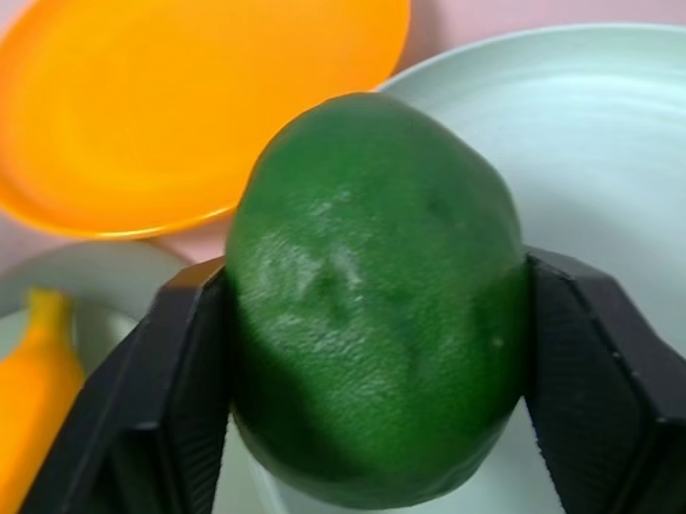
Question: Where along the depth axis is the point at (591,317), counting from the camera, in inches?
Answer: From where the picture was taken, the point at (591,317) is about 2.8 in away.

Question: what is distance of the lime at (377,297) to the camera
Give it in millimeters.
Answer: The lime at (377,297) appears at a camera distance of 75 mm.

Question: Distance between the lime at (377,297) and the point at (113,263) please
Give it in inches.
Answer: The distance separating the lime at (377,297) and the point at (113,263) is roughly 6.1 in.

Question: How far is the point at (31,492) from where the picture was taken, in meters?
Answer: The point at (31,492) lies at roughly 0.055 m from the camera.

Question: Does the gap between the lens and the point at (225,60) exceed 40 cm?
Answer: Nope.

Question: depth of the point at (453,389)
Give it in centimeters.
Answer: The depth of the point at (453,389) is 7.5 cm.

